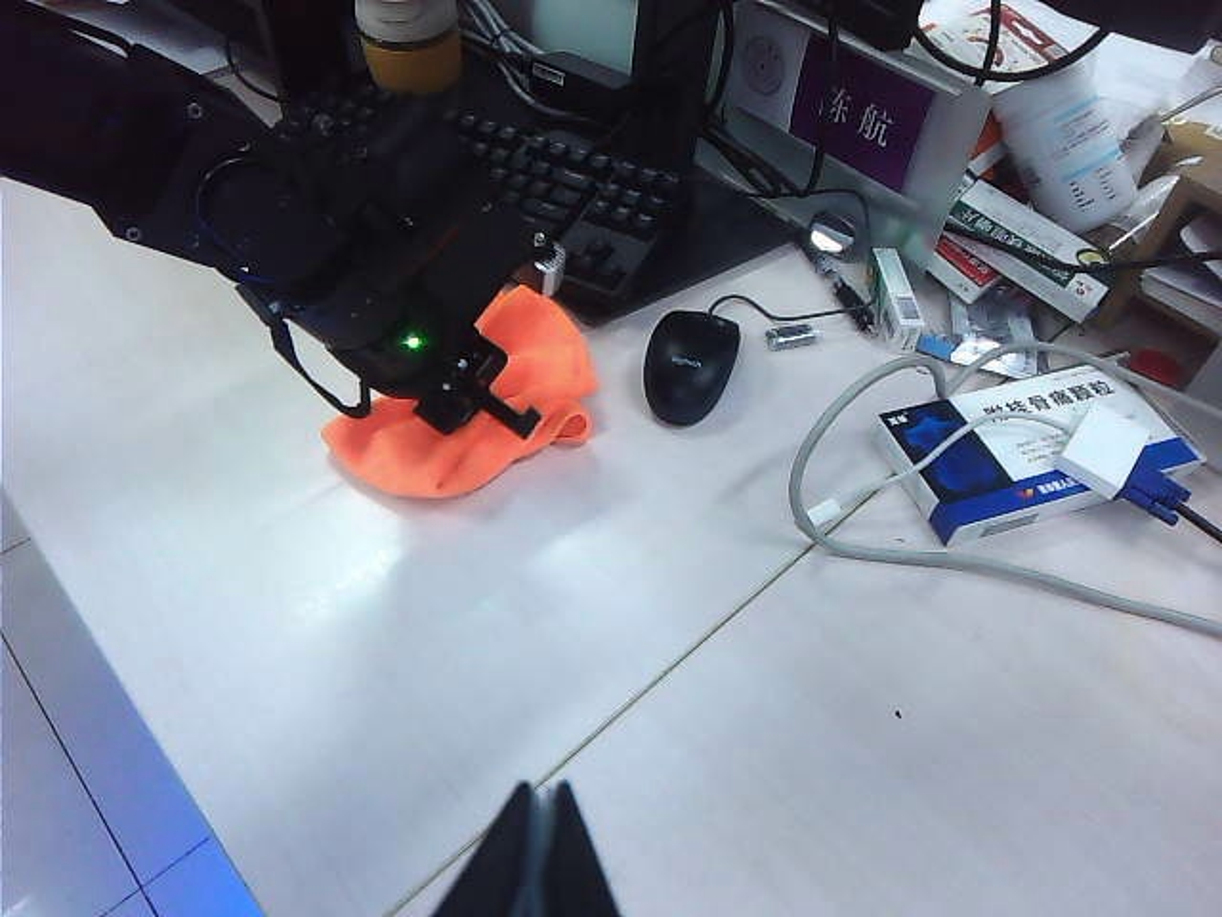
- the black mouse breadth: 6cm
- depth reading for the black keyboard at column 613, row 209: 67cm
- Euclidean distance the black keyboard at column 613, row 209 to the black mouse at column 694, row 344: 14cm
